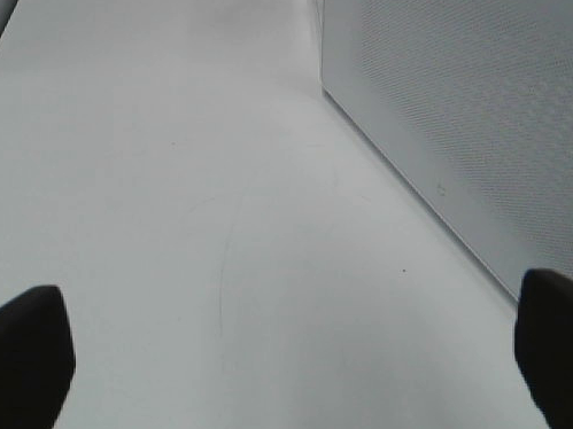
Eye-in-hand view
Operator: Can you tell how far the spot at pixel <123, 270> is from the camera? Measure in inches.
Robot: 16.5 inches
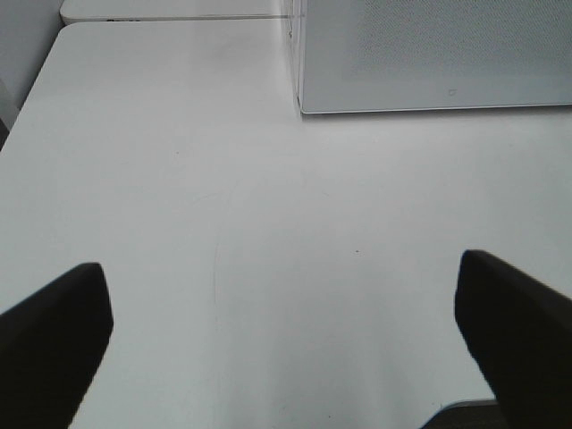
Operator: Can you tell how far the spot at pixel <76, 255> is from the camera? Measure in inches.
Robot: 16.4 inches
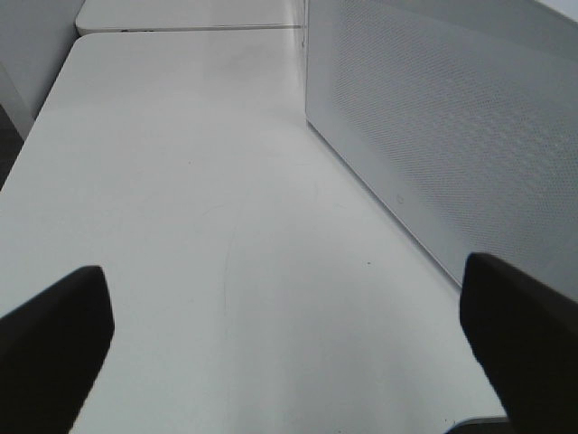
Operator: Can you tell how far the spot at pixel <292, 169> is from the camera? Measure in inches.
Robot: 19.9 inches
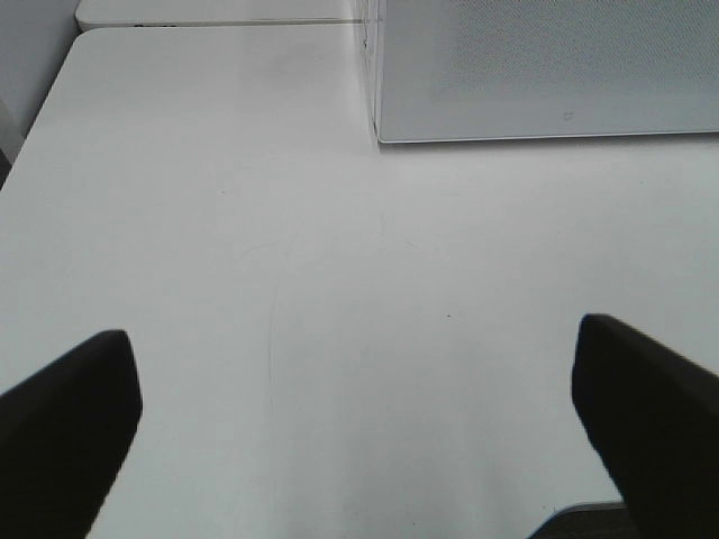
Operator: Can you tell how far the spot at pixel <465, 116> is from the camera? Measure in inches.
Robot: 20.2 inches
